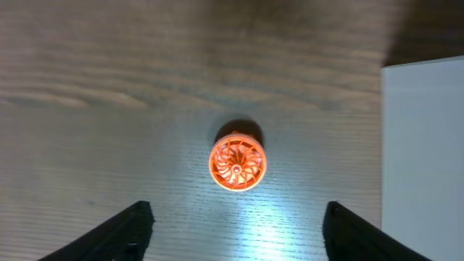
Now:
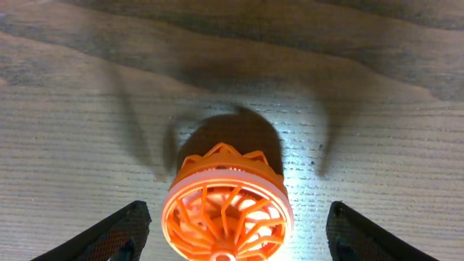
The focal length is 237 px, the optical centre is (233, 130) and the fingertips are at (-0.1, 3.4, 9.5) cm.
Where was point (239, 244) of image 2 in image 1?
[243, 163]
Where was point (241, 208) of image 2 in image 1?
[243, 151]
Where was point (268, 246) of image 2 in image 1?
[256, 172]
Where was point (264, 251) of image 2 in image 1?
[254, 175]
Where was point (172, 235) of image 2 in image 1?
[213, 169]
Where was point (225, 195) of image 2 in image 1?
[237, 145]
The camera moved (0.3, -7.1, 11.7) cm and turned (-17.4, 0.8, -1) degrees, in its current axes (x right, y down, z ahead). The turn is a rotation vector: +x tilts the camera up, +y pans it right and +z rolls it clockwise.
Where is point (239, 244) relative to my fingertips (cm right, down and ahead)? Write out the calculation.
Same point in image 1: (243, 163)
Lens distortion: small
Without the rotation = (243, 163) rotated by (17.4, -0.8, 1) degrees = (240, 91)
Shift in y = 91 − 244 = -153 px
Pixels from centre = 91 − 130 = -39 px
Depth = (focal length × move down − pixels from centre × move ahead) ÷ shift = (237 × (-7.1) − (-39) × 11.7) ÷ (-153) = (-1682.7 − (-456.3)) ÷ (-153) = -1226.4 ÷ (-153) = 8.0 cm
Right of the camera = (x − centre x) × depth ÷ focal length = (239 − 233) × 8.0 ÷ 237 = 0.2 cm
Down from the camera = (y − centre y) × depth ÷ focal length = (244 − 130) × 8.0 ÷ 237 = 3.8 cm
From the fingertips = (right, down, depth) − fingertips = (0.2, 3.8, 8.0) − (-0.1, 3.4, 9.5) = (0.3, 0.4, -1.5) cm
Between the fingers? yes
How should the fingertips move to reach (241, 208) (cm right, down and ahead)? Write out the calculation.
Same point in image 1: (243, 151)
Lens distortion: small
Without the rotation = (243, 151) rotated by (17.4, -0.8, 1) degrees = (240, 78)
Shift in y = 78 − 208 = -130 px
Pixels from centre = 78 − 130 = -52 px
Depth = (focal length × move down − pixels from centre × move ahead) ÷ shift = (237 × (-7.1) − (-52) × 11.7) ÷ (-130) = (-1682.7 − (-608.4)) ÷ (-130) = -1074.3 ÷ (-130) = 8.3 cm
Right of the camera = (x − centre x) × depth ÷ focal length = (241 − 233) × 8.3 ÷ 237 = 0.3 cm
Down from the camera = (y − centre y) × depth ÷ focal length = (208 − 130) × 8.3 ÷ 237 = 2.7 cm
From the fingertips = (right, down, depth) − fingertips = (0.3, 2.7, 8.3) − (-0.1, 3.4, 9.5) = (0.4, -0.7, -1.2) cm
Between the fingers? maybe
